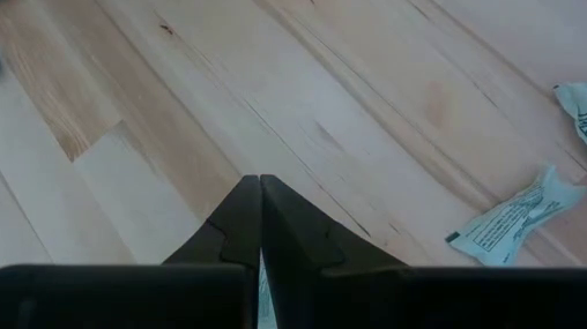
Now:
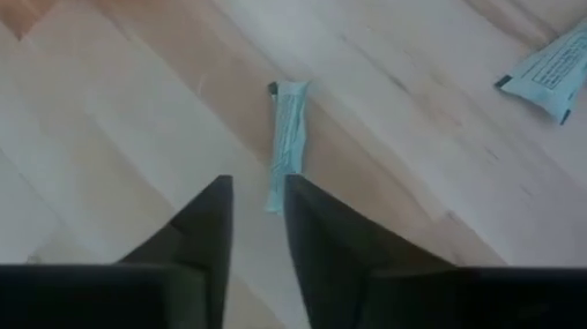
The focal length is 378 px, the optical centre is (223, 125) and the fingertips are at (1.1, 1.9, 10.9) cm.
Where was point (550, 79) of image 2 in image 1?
[487, 242]
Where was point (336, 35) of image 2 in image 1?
[315, 183]
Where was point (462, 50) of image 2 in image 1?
[418, 206]
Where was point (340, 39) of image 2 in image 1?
[317, 187]
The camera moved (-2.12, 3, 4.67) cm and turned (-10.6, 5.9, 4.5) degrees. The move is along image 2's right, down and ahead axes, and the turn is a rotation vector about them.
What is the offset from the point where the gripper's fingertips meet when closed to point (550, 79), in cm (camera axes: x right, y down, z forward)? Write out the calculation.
Match in image 1: (487, 242)
Lens distortion: small
With the camera's turn undone = (487, 242) rotated by (10.6, -5.9, -4.5) degrees = (430, 147)
Parallax in x = 430 - 550 = -120 px
Pixels from centre = 430 - 223 = 207 px
Depth = (focal length × move right - pixels from centre × move ahead) / parallax = (378 × (-2.12) - 207 × 4.67) / (-120) = (-801.36 - 966.69) / (-120) = -1768.05 / (-120) = 14.7 cm
Right of the camera ≈ 12.9 cm
Down from the camera ≈ -1.9 cm
From the fingertips = (right, down, depth) - fingertips = (12.9, -1.9, 14.7) - (1.1, 1.9, 10.9) = (11.8, -3.8, 3.8) cm
If I closed now, would that point be between the fingertips? no
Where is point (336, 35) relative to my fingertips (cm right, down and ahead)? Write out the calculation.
Match in image 1: (315, 183)
Lens distortion: small
With the camera's turn undone = (315, 183) rotated by (10.6, -5.9, -4.5) degrees = (275, 107)
Parallax in y = 107 - 35 = 72 px
Pixels from centre = 107 - 125 = -18 px
Depth = (focal length × move down - pixels from centre × move ahead) / parallax = (378 × 3 - (-18) × 4.67) / 72 = (1134 - (-84.06)) / 72 = 1218.06 / 72 = 16.9 cm
Right of the camera = (x - centre x) × depth / focal length = (336 - 223) × 16.9 / 378 = 5.1 cm
Down from the camera = (y - centre y) × depth / focal length = (35 - 125) × 16.9 / 378 = -4.0 cm
From the fingertips = (right, down, depth) - fingertips = (5.1, -4.0, 16.9) - (1.1, 1.9, 10.9) = (4.0, -5.9, 6.0) cm
If I closed now, would that point be between the fingertips? no
